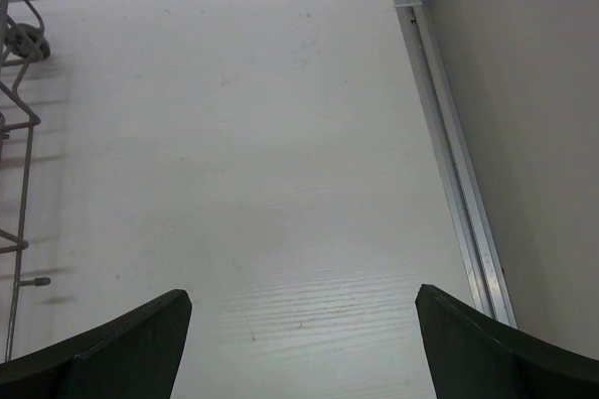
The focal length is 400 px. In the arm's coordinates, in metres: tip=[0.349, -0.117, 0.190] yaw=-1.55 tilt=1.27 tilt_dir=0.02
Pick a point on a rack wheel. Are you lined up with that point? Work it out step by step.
Rack wheel: at (14, 39)
Going straight down, the gripper lands at: (312, 353)
Error right in the image ≈ -0.275 m
Error up in the image ≈ 0.280 m
Image right, in the arm's axes = (cos(yaw), sin(yaw)) = (cos(-1.55), sin(-1.55)) = (0.021, -1.000)
Image up, in the arm's axes = (-sin(yaw), cos(yaw)) = (1.000, 0.021)
Move = error right × image right + error up × image up = -0.275 × (0.021, -1.000) + 0.280 × (1.000, 0.021) = (0.274, 0.281) m
New position = tip + move = (0.349, -0.117) + (0.274, 0.281) = (0.623, 0.164) m
Distance to move = √(0.274² + 0.281²) = 0.392 m
Lined up (within 0.02 m)? 0.392 ≥ 0.02, so no
